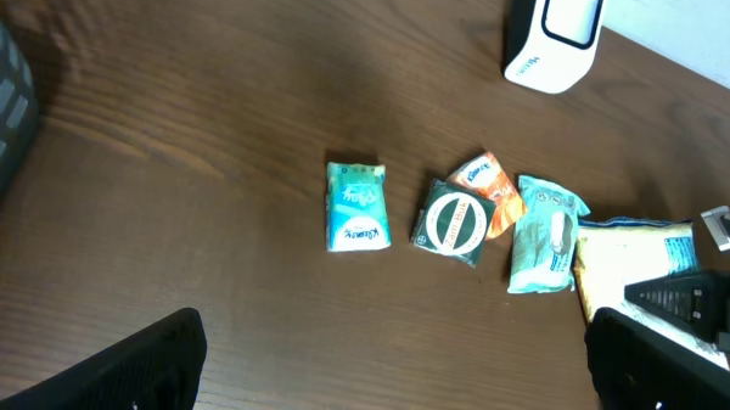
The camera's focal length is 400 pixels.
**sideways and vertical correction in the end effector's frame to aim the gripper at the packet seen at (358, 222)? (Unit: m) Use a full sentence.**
The sideways and vertical offset from the gripper's axis to the packet seen at (358, 222) is 0.029 meters left and 0.096 meters down.

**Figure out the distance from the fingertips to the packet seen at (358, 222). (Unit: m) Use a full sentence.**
The packet seen at (358, 222) lies roughly 0.236 meters from the fingertips.

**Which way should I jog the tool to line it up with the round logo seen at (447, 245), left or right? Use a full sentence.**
The side of the gripper that the round logo seen at (447, 245) is on is the right.

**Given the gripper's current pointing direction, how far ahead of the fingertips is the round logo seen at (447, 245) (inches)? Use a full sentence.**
Along where the gripper points, the separation between its tips and the round logo seen at (447, 245) is 9.0 inches.

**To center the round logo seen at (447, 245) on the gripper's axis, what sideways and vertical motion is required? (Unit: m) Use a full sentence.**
The in-plane displacement from the gripper axis to the round logo seen at (447, 245) amounts to 0.049 meters right and 0.128 meters down.

